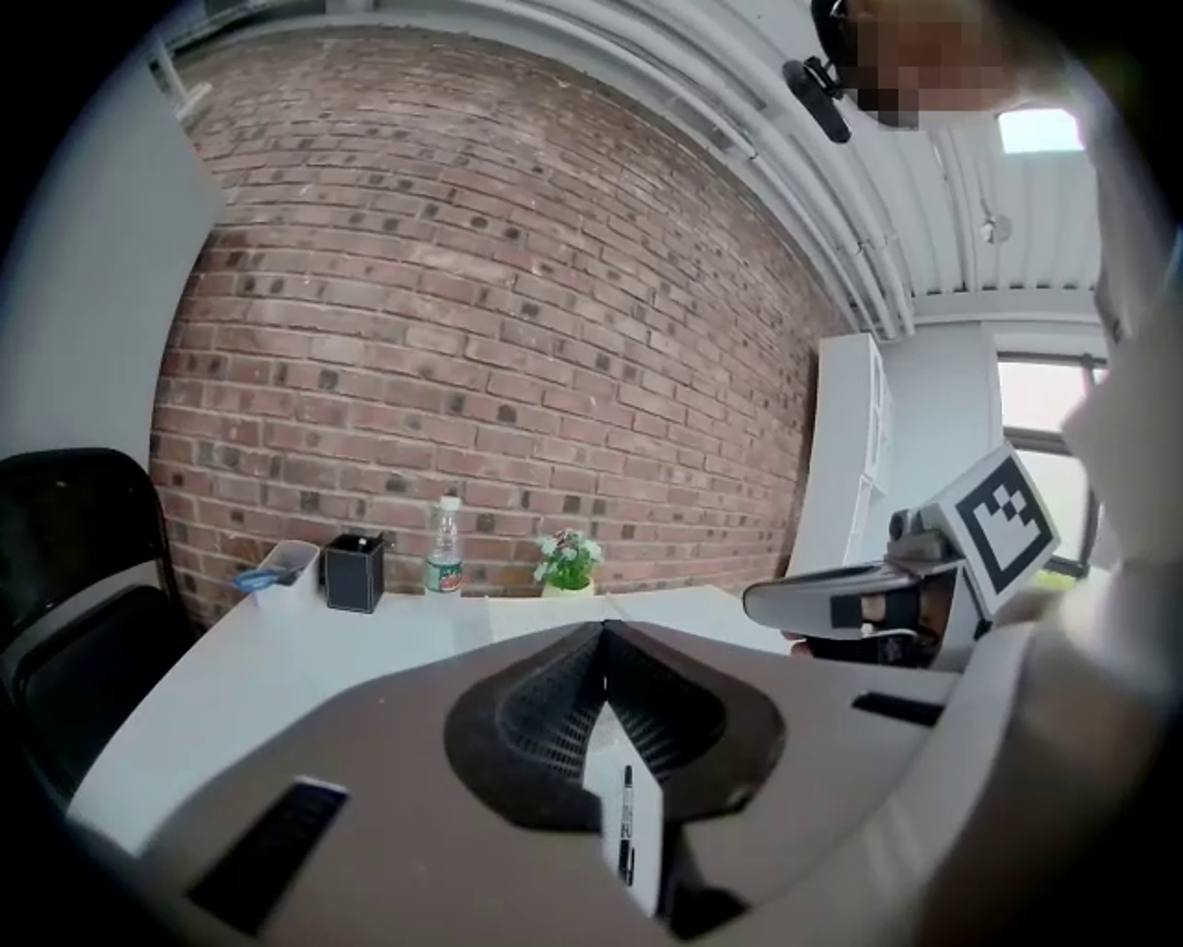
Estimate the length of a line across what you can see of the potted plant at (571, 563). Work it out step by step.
Physical span ≈ 11.6 cm
Edges: (540, 563), (597, 563)
Span in pixels = 597 − 540 = 57 px
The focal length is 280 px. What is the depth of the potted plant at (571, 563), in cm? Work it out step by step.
Distance = focal length × physical span / span in pixels = 280 × 11.6 / 57 = 57.0 cm
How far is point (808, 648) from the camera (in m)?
0.146
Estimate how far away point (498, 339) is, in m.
0.535
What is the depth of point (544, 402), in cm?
60.1
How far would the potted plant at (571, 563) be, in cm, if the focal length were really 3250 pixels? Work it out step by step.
Distance = focal length × physical span / span in pixels = 3250 × 11.6 / 57 = 661.4 cm
